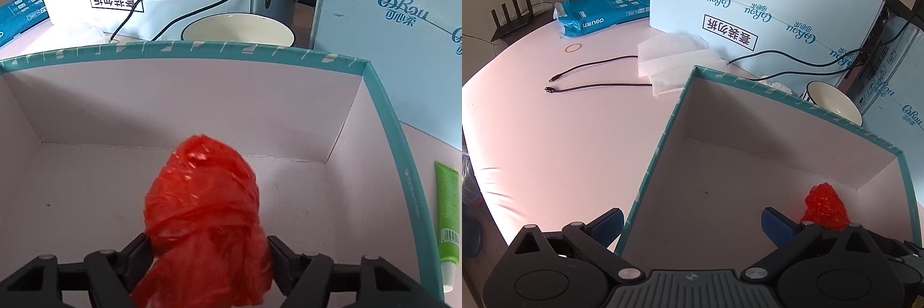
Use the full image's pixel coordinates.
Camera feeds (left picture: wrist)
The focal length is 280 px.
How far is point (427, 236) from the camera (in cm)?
8.9
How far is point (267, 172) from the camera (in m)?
0.241
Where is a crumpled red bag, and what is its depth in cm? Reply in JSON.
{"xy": [205, 212], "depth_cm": 10.5}
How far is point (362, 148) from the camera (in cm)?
16.7
